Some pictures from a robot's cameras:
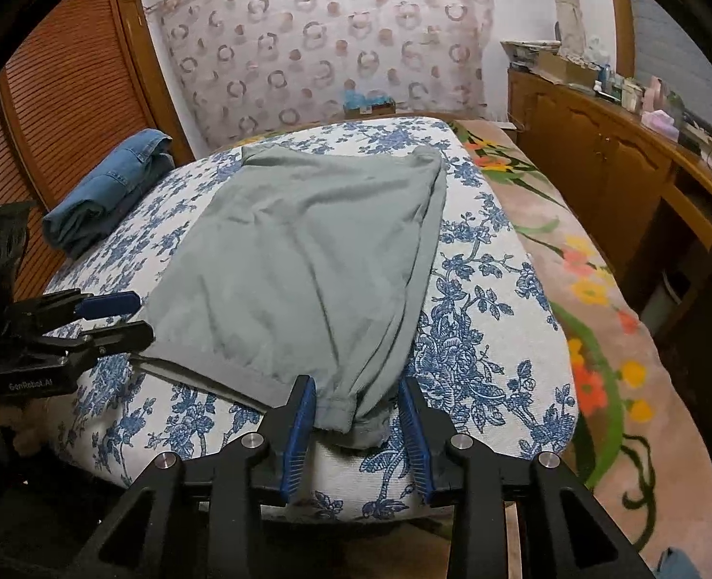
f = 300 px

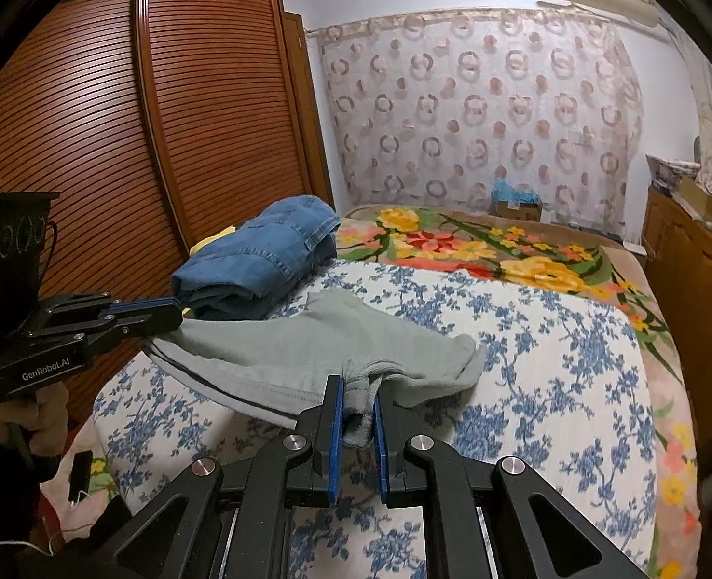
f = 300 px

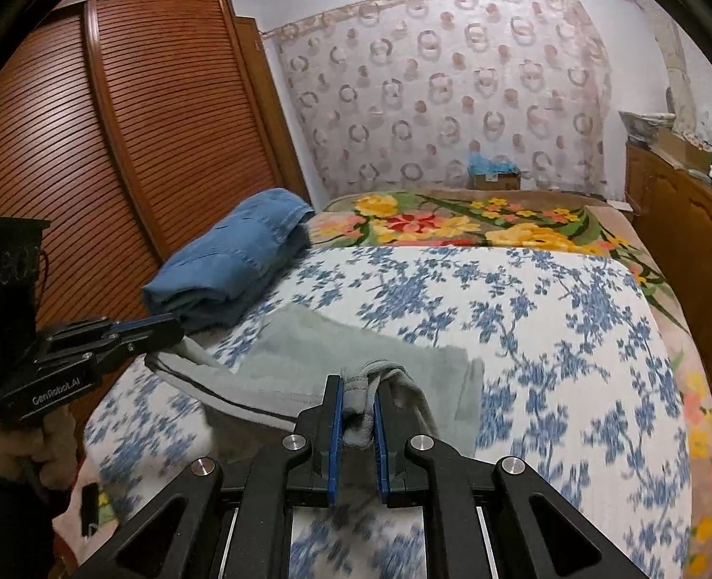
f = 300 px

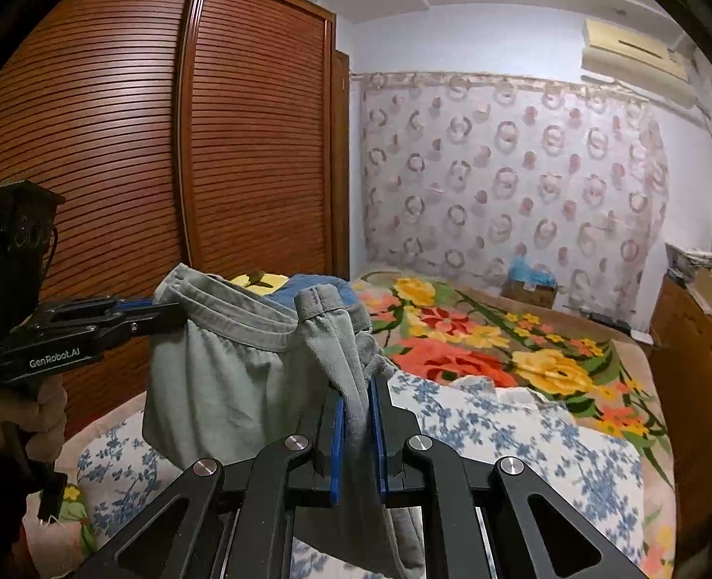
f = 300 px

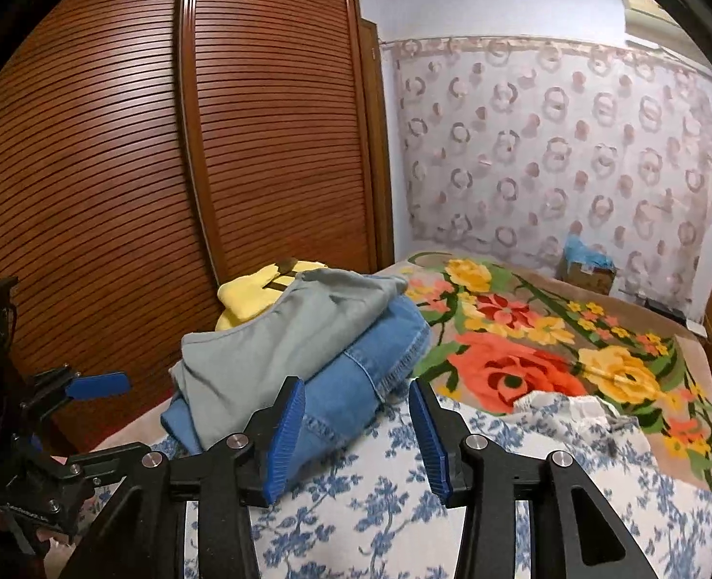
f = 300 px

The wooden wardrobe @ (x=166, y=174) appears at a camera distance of 665 mm.
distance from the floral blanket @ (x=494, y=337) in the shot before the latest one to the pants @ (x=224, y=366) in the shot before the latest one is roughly 1035 mm
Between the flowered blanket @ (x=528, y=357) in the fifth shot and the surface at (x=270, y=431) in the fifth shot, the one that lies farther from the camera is the flowered blanket @ (x=528, y=357) in the fifth shot.
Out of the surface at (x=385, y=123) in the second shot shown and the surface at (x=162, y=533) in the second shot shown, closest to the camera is the surface at (x=162, y=533) in the second shot shown.
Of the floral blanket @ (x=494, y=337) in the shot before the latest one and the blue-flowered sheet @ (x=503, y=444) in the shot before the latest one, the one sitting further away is the floral blanket.
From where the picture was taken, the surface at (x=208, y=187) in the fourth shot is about 846 mm away.
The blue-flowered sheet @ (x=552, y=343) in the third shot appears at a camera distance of 235 mm.
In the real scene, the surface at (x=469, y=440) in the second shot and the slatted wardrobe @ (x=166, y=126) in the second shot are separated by 1081 mm, point to point.
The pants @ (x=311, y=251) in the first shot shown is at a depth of 191 mm.
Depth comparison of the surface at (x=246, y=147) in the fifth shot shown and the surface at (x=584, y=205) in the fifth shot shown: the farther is the surface at (x=584, y=205) in the fifth shot shown.
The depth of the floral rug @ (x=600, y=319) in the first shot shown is 402 mm.
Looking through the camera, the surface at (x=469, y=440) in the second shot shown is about 222 mm away.
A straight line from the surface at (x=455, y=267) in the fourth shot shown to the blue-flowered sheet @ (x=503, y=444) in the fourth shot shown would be 1852 mm long.
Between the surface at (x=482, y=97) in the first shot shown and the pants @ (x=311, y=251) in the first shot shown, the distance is 2127 mm.
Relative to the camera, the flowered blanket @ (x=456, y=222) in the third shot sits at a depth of 1091 mm.
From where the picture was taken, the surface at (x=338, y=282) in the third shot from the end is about 404 mm away.
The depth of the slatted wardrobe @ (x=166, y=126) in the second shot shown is 719 mm.
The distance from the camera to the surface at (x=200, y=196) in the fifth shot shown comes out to 737 mm.
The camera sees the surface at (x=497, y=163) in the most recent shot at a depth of 1599 mm.
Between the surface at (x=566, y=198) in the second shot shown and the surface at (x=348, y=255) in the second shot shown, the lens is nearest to the surface at (x=348, y=255) in the second shot shown.
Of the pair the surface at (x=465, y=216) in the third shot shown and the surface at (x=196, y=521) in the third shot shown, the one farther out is the surface at (x=465, y=216) in the third shot shown.
